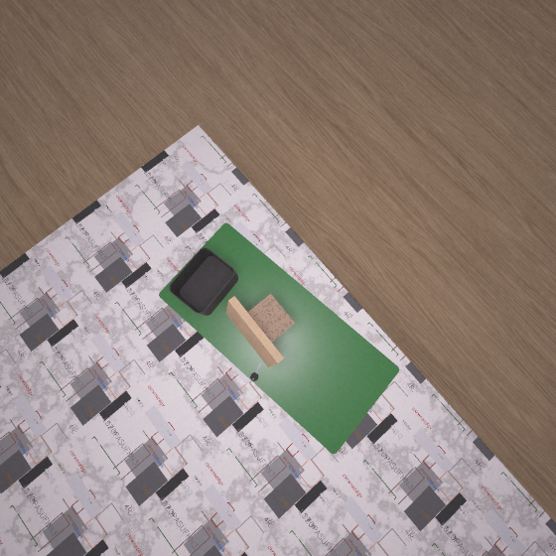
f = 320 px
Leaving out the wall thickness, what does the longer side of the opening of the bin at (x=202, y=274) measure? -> 12.8 cm
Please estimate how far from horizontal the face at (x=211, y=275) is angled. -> 0 deg
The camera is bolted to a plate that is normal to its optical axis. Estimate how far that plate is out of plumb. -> 80 deg
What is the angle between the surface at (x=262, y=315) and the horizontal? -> 0 deg
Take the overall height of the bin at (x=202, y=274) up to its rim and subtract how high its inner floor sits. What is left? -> 7.4 cm
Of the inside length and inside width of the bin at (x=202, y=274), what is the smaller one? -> 9.8 cm
